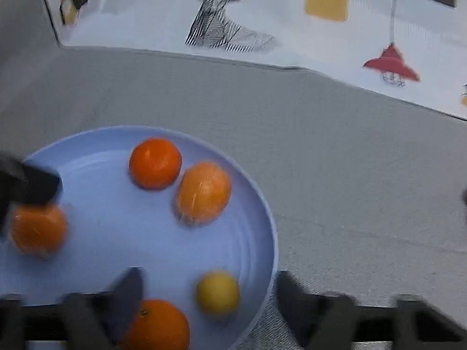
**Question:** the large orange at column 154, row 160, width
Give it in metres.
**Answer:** 0.04 m

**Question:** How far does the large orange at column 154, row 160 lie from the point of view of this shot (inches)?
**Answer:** 10 in

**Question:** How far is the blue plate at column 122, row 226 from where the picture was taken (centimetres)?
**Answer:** 24 cm

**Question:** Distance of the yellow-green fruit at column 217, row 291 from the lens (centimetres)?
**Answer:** 19 cm

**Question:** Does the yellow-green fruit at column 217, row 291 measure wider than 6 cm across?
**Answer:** No

